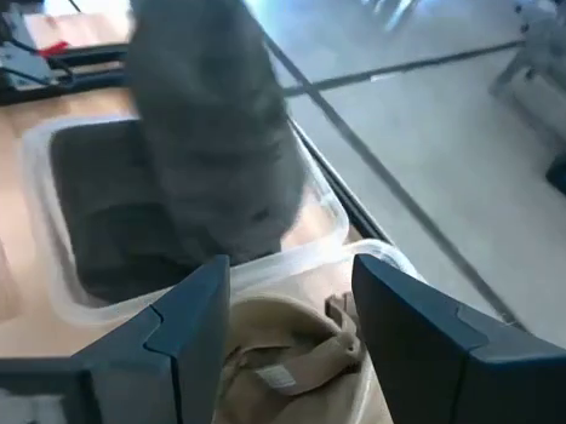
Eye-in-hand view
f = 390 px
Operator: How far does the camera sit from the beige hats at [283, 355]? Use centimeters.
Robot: 33.4 cm
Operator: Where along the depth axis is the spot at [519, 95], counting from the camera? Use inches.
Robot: 107.0 in
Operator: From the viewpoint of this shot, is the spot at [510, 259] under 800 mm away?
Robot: no
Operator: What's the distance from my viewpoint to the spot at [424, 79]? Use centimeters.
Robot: 247.3 cm
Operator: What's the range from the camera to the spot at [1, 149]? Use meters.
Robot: 0.462 m
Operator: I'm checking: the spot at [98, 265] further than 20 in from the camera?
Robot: no
